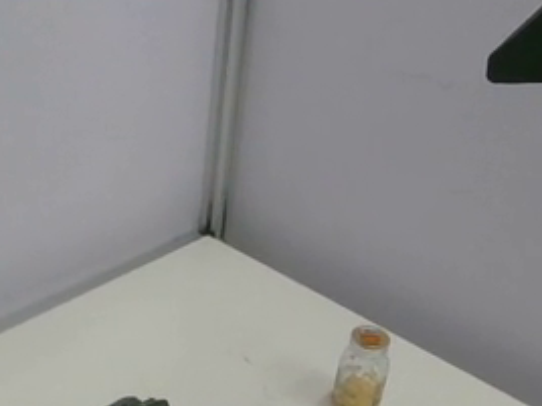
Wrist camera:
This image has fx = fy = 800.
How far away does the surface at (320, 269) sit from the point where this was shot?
~1030 mm.
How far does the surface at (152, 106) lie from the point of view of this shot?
~954 mm.
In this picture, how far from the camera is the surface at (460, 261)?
~901 mm.
